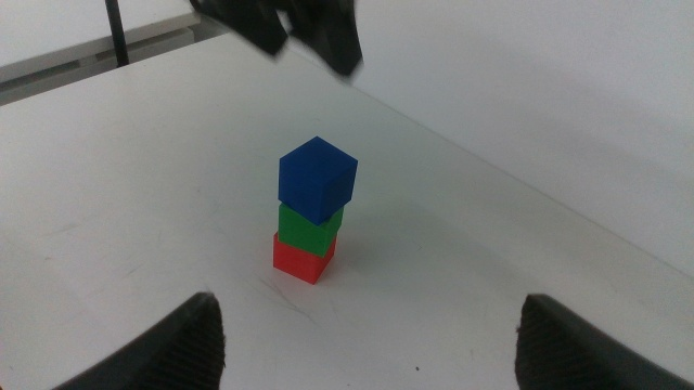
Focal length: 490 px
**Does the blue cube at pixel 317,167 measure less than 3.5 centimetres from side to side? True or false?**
False

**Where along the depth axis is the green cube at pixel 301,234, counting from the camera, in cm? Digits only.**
48

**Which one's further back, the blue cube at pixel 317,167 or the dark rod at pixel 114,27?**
dark rod

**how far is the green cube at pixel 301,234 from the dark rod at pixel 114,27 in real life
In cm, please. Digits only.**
59

